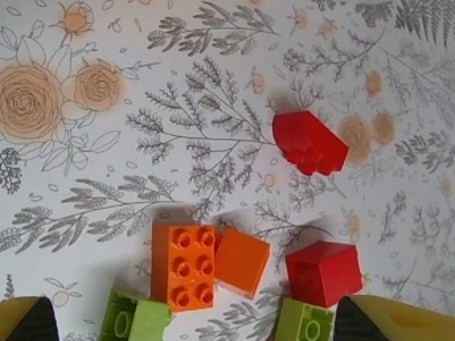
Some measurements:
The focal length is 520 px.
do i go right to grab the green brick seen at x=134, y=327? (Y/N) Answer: N
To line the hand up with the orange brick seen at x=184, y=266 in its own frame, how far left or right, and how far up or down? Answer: You'd move 3 millimetres left and 122 millimetres down.
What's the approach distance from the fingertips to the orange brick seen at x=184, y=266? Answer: That'd be 157 millimetres.
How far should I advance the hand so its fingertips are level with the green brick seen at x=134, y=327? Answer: Something like 118 millimetres.
